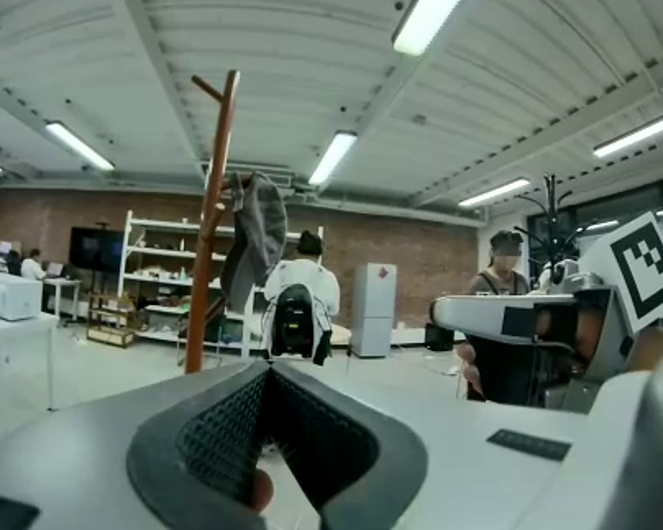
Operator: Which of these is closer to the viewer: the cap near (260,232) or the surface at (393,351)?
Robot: cap near (260,232)
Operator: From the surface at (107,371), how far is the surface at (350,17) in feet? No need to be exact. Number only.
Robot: 12
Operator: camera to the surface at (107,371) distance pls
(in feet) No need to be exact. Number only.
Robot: 6
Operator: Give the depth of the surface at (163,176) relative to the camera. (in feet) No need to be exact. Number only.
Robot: 11
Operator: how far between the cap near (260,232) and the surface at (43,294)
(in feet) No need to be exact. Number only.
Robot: 16
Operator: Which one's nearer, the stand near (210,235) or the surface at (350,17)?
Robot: stand near (210,235)
